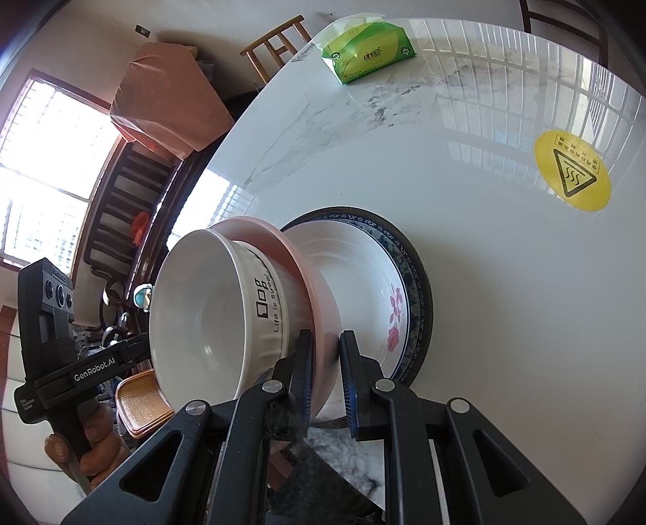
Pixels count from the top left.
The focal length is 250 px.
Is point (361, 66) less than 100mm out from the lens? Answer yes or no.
no
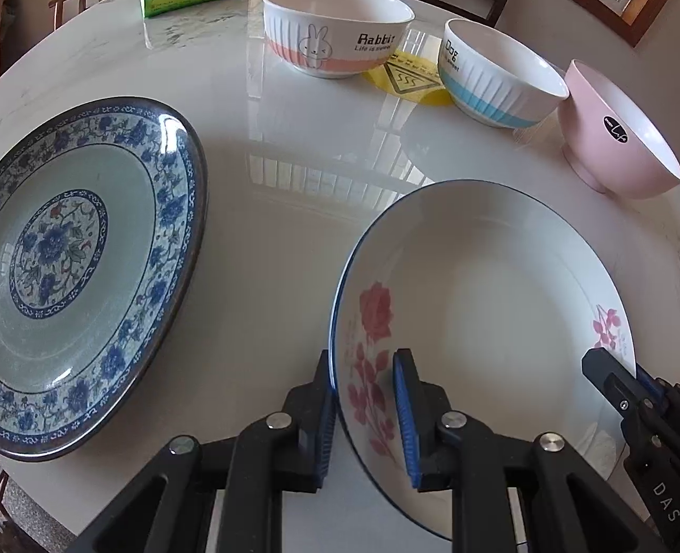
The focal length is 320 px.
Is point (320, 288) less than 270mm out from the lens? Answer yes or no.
yes
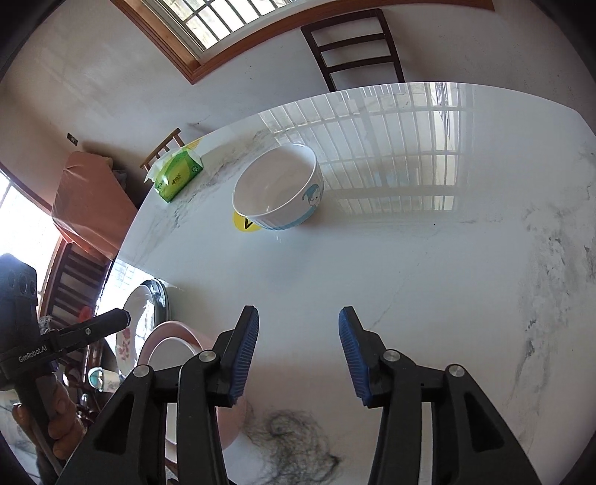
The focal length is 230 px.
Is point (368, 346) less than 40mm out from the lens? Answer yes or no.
no
